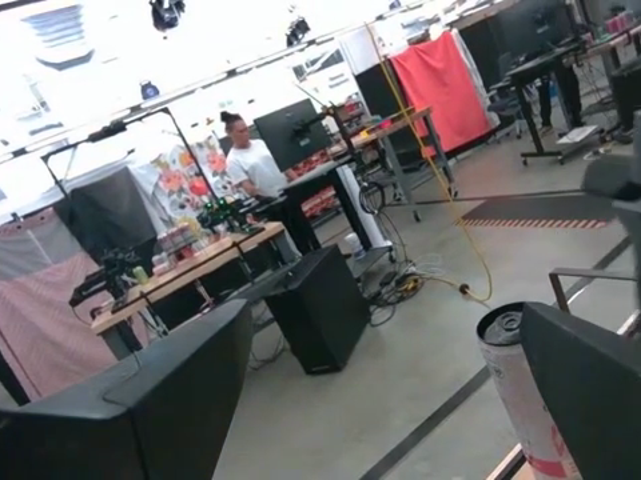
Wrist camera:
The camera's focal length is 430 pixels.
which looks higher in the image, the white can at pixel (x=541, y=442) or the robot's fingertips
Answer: the robot's fingertips
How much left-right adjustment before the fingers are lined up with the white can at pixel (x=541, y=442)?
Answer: right: 5.3 in
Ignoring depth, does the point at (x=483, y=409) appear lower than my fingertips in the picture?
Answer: yes
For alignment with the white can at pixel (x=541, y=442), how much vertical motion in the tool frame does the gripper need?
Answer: down: 7.7 in
